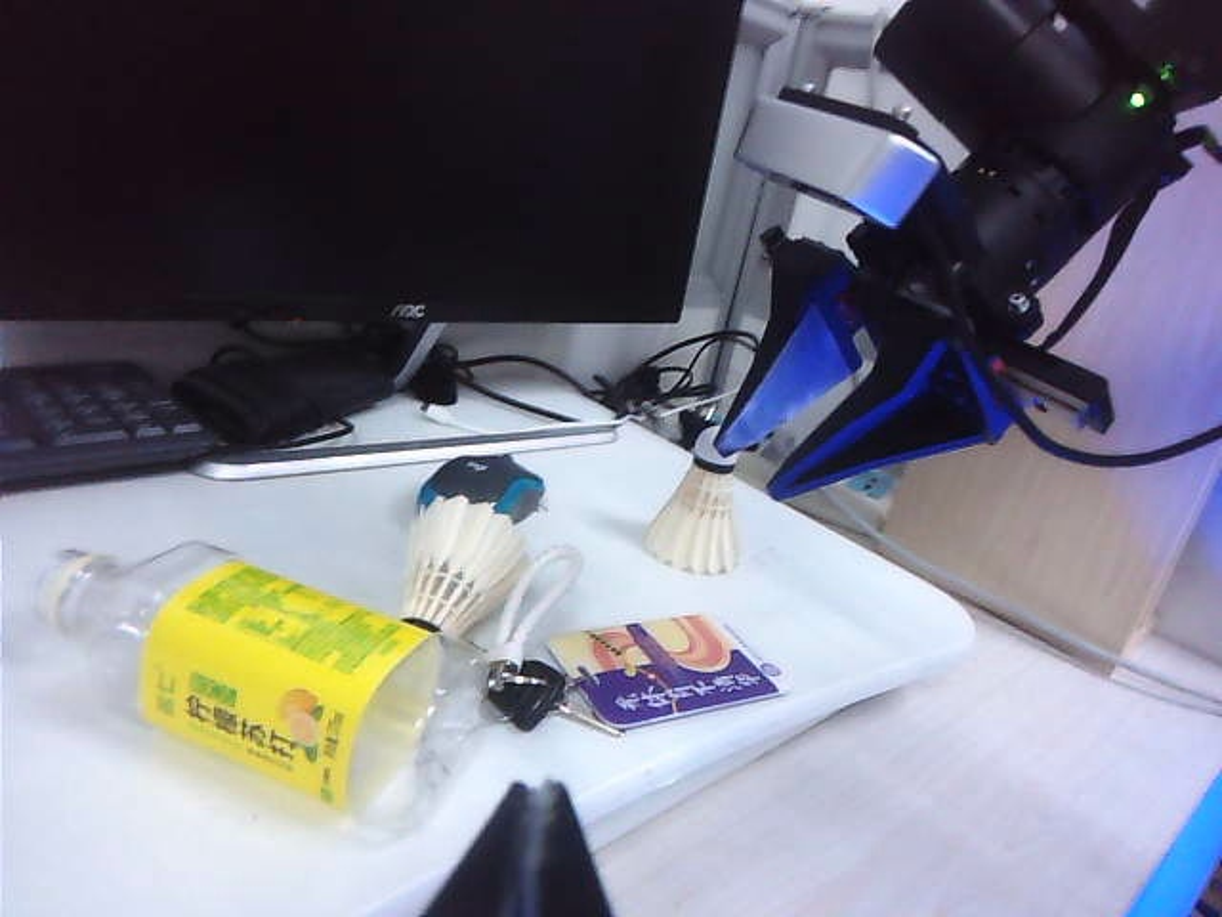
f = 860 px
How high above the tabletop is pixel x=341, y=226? 14.0 centimetres
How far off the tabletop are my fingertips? 17.2 centimetres
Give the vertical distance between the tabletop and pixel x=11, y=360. 2.4 centimetres
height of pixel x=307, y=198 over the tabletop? 15.5 centimetres
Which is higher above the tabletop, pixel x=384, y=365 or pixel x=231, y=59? Pixel x=231, y=59
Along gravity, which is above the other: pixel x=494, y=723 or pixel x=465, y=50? Pixel x=465, y=50
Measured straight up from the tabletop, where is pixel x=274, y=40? 23.6 centimetres
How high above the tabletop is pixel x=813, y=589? 0.0 centimetres
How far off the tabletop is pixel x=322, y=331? 4.4 centimetres
